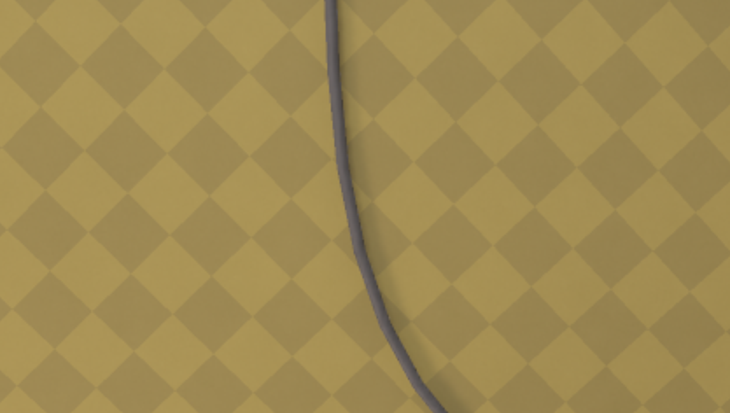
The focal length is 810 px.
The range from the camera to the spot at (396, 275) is 0.235 m.
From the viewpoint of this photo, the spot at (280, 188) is 0.238 m away.
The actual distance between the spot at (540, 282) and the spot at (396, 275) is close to 0.042 m.
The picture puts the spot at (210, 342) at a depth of 0.245 m.
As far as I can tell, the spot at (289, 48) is 0.235 m from the camera.
